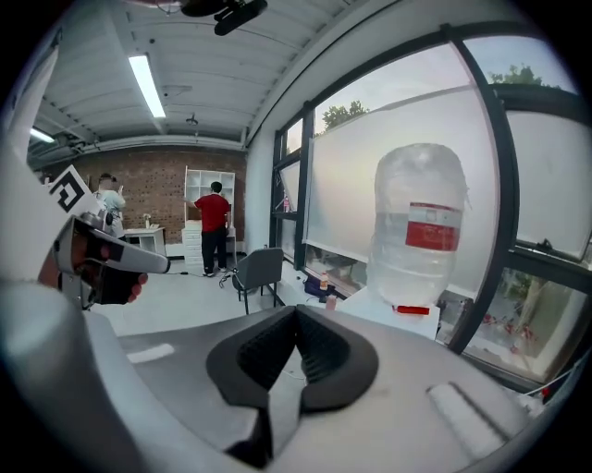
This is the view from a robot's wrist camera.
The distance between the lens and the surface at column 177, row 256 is 247.9 centimetres.
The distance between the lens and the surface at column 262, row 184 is 228.8 centimetres.
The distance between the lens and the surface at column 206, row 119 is 190.5 centimetres.
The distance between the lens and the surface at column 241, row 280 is 121.0 centimetres.
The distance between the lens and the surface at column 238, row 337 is 5.8 centimetres.
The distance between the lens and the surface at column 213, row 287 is 178.6 centimetres.
